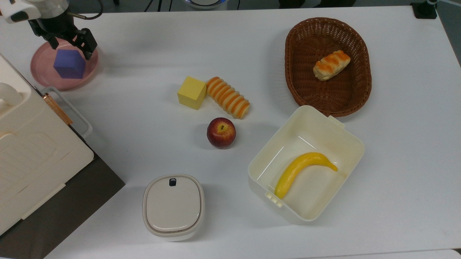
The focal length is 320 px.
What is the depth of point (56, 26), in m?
0.699
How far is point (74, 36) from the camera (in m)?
0.750
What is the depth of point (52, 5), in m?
0.643
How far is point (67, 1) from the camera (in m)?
0.680
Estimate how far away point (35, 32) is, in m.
0.774
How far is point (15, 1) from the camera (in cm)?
62.9
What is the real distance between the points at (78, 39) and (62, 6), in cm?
11.9
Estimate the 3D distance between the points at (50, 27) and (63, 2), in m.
0.070
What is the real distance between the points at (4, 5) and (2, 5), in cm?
0.4
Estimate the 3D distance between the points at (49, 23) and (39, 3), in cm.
6.7
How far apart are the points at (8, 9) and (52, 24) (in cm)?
8.0
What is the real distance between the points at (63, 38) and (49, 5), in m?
0.123
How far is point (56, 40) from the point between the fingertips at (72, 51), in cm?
4.6
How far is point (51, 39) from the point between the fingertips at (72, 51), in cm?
5.4
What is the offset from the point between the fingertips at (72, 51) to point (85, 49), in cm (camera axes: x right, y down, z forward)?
5.5, 0.8, -4.6
